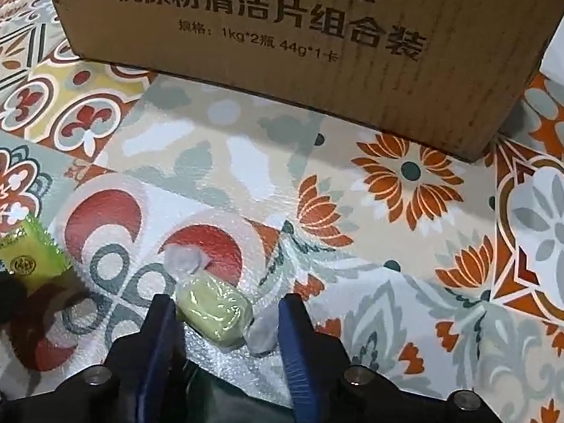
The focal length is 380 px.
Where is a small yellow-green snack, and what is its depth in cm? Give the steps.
Position in the image: (215, 307)
Opposite edges: (197, 330), (229, 284)
Size in pixels = √((229 - 197)² + (330 - 284)²) = 56 px
True size ≈ 1.9 cm
Distance = focal length · true size / size in pixels = 380 · 1.9 / 56 = 12.9 cm
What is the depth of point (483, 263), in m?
0.127
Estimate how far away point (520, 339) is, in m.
0.110
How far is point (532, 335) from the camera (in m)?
0.110
